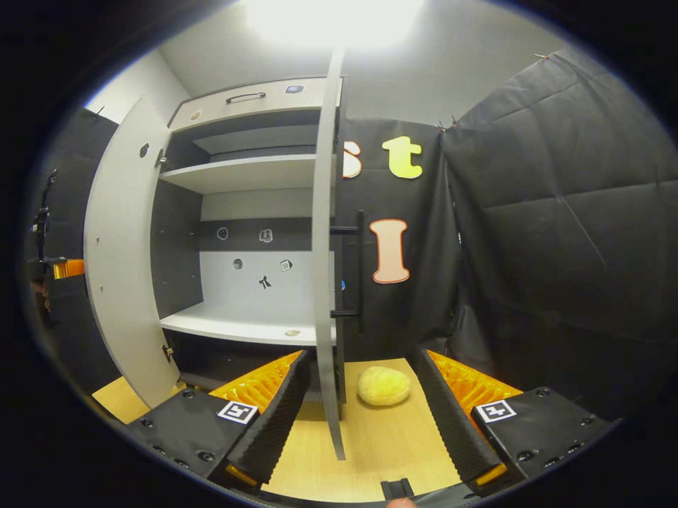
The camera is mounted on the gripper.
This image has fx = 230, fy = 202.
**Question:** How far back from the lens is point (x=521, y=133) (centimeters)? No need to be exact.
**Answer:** 45 centimeters

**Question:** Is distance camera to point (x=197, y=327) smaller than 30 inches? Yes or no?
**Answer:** Yes

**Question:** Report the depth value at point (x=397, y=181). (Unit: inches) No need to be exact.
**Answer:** 41 inches

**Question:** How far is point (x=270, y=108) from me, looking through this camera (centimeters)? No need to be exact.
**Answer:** 44 centimeters

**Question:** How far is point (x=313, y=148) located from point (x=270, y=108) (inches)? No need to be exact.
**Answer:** 10 inches

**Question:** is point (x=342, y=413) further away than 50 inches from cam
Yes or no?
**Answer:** No

